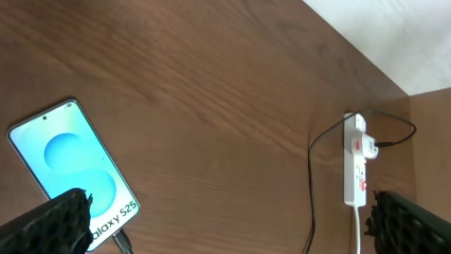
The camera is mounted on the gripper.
What's the sideways correction so the jaws line up with the small rectangular smartphone near [55, 141] in millimeters? Use signs: + is left.
Answer:
172
Would the gripper still be short of the small rectangular smartphone near [55, 141] after advancing 140 mm in the direction it points? Return a boolean.
Answer:
True
